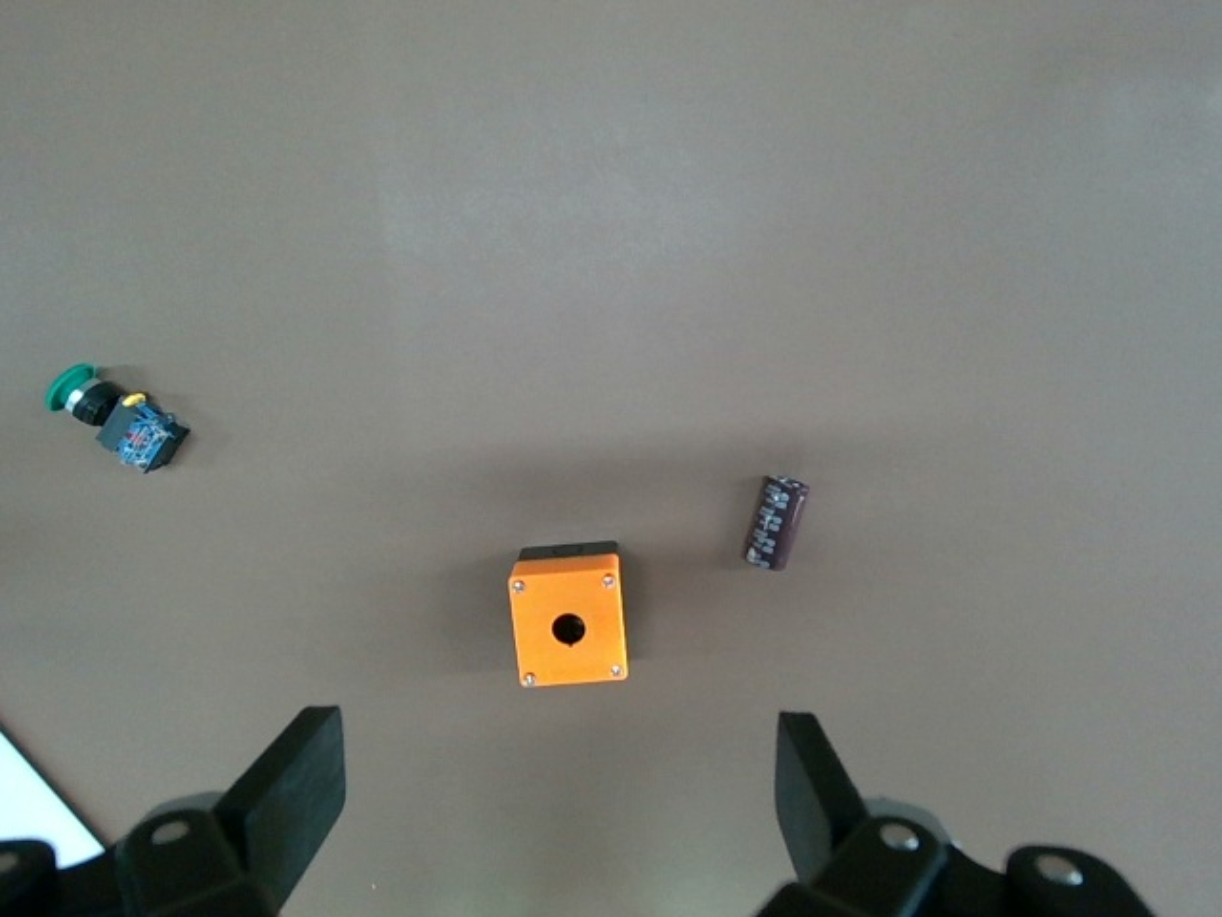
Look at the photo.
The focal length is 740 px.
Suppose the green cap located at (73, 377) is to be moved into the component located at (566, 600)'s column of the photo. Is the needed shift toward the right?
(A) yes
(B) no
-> (A)
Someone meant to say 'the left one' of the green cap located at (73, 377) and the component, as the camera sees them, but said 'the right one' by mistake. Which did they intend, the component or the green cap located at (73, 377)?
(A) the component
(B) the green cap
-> (B)
